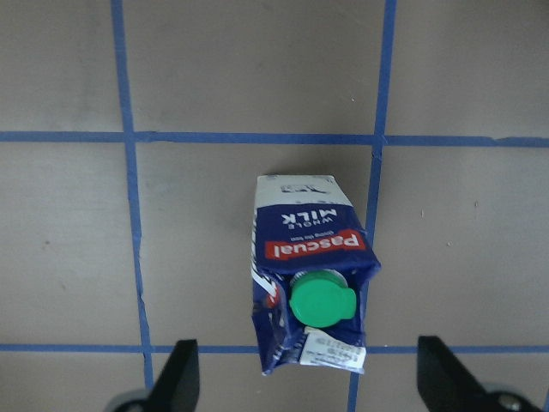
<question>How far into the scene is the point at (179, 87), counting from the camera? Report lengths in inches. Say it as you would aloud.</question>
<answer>fourteen inches</answer>
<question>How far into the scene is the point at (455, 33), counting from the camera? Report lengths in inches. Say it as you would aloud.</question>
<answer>fourteen inches</answer>
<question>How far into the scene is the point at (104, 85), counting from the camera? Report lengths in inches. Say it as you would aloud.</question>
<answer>fourteen inches</answer>
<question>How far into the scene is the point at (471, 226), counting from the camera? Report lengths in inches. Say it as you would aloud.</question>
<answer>sixteen inches</answer>
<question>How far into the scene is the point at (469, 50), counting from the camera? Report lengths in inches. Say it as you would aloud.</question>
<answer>fourteen inches</answer>
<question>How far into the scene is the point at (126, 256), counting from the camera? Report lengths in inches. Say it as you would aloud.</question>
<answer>sixteen inches</answer>
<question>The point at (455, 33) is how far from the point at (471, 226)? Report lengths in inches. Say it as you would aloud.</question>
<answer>seven inches</answer>
